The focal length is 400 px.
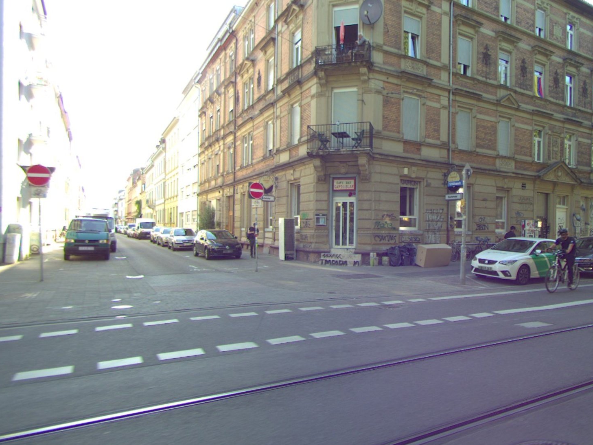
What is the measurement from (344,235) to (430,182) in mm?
4987

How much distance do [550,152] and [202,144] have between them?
88.6 feet

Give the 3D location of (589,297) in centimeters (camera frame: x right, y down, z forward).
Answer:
(689, 170, 890)

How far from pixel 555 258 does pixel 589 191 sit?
1960cm

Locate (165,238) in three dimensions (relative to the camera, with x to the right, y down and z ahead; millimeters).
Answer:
(-10078, 1225, 31824)

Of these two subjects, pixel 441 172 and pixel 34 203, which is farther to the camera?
pixel 34 203

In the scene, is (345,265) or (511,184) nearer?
(345,265)

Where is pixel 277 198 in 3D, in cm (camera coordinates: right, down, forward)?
(-98, -124, 2160)

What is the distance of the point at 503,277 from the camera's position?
13.0 metres

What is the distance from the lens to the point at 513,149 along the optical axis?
71.4 feet

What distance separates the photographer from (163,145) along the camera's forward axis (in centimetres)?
5992

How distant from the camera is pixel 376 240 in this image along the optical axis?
57.2 feet

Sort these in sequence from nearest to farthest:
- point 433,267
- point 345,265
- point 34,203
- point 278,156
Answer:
point 433,267, point 345,265, point 278,156, point 34,203

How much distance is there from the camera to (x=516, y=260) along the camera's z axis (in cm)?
1221

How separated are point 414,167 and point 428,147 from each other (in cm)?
131

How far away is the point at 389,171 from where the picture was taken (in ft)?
58.1

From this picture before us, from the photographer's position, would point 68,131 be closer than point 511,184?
No

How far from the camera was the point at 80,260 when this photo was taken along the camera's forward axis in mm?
17494

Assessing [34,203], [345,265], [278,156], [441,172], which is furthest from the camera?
[34,203]

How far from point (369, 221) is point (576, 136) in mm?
17504

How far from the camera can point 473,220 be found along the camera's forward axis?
20.4 m

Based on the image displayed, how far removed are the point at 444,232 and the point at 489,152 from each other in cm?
530

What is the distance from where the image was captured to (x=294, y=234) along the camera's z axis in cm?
1991
